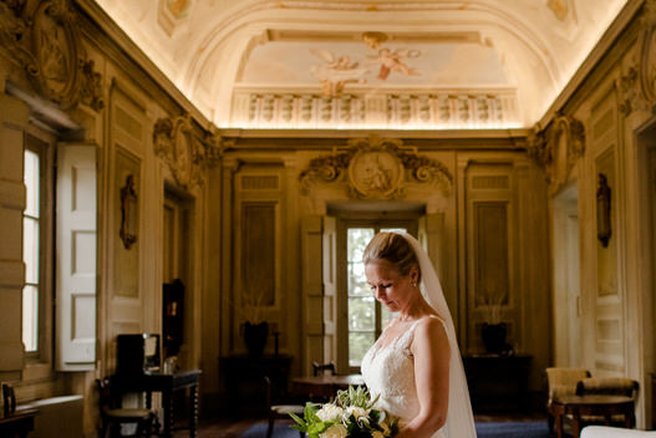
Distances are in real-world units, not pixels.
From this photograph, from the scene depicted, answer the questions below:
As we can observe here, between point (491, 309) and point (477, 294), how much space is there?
0.31 metres

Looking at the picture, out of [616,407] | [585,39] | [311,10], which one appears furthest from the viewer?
[311,10]

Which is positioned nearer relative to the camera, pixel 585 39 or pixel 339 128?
pixel 585 39

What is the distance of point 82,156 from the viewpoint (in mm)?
7357

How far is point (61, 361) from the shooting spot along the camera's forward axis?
7.08m

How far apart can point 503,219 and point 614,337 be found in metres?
3.98

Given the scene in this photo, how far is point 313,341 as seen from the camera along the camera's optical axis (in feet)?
38.1

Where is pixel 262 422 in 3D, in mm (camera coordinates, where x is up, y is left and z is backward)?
(-2734, 879, -10229)

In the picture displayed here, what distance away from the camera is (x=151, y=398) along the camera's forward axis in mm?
8461

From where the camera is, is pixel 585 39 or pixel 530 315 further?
pixel 530 315

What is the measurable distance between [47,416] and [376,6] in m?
6.94

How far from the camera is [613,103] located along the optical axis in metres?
8.07

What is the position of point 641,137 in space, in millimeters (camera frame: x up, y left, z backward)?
(798, -3061, -7301)

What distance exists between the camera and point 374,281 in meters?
2.44

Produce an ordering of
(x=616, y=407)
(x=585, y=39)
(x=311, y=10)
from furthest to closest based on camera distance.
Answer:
(x=311, y=10) > (x=585, y=39) > (x=616, y=407)

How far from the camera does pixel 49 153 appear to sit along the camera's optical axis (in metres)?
7.39

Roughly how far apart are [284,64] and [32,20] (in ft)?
19.3

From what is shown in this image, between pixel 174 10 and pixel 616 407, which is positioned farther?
pixel 174 10

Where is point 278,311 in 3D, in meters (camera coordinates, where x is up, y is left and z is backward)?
(-1.44, 0.76, -11.84)

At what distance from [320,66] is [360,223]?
2.54 metres

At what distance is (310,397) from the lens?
26.9ft

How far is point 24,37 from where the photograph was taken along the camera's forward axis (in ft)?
20.9

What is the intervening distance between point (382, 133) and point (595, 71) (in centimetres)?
412
